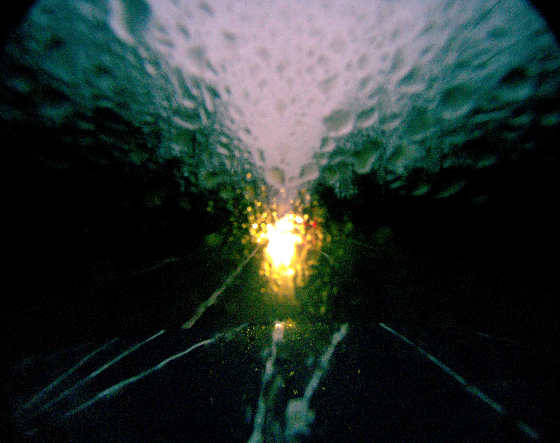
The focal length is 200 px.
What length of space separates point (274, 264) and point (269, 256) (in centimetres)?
169

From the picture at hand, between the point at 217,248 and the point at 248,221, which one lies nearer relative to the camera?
the point at 217,248

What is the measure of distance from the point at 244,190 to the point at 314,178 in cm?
3397

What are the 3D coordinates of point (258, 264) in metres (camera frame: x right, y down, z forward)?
(-0.89, 1.64, 7.86)

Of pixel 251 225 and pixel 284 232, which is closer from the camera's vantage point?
pixel 284 232

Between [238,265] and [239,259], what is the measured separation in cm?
134

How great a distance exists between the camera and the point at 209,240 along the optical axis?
2140cm

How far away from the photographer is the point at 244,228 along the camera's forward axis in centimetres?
4768

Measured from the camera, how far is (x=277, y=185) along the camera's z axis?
7286 cm

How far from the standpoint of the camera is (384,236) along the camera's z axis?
20919mm

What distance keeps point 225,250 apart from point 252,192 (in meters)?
34.6

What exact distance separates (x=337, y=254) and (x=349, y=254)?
54cm

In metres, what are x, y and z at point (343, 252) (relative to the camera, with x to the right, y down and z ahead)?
(3.33, 1.52, 10.46)

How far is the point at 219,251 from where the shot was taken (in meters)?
12.4

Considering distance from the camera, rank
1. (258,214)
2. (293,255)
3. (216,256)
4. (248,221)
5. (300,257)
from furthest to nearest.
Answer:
(258,214) > (248,221) > (216,256) > (293,255) > (300,257)

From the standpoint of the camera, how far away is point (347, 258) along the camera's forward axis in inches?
348

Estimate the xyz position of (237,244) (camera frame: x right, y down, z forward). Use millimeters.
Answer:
(-3669, 1721, 16702)

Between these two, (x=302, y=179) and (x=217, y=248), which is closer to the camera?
(x=217, y=248)

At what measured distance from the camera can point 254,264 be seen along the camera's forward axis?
7.93m

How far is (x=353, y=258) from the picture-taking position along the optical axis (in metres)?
8.77

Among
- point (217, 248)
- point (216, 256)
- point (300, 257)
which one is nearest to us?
point (300, 257)

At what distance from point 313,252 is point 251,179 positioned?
3392 centimetres

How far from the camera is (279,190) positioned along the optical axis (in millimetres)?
71861
